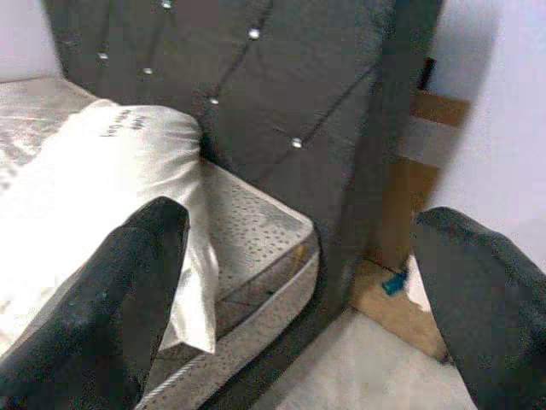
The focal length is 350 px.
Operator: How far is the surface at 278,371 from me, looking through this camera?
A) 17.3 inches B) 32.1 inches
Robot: B
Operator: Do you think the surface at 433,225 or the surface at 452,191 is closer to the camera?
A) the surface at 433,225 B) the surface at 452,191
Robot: A
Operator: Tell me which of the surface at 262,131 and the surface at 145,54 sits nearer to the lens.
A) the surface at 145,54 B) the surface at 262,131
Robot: B
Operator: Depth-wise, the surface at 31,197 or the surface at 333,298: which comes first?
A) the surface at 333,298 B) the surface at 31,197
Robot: B
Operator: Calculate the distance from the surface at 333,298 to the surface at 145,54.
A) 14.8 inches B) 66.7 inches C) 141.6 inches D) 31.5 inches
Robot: D
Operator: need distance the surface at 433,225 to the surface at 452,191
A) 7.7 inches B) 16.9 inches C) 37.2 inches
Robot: C
